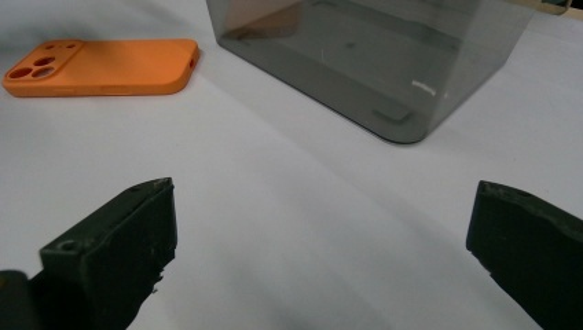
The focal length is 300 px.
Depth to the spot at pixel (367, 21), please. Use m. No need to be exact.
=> 0.31 m
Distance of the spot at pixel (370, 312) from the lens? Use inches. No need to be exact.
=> 5 in
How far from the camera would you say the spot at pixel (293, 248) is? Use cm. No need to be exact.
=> 15 cm
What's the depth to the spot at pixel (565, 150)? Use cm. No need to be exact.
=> 18 cm
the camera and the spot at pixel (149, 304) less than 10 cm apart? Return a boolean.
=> false
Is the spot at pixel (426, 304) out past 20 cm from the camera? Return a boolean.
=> false
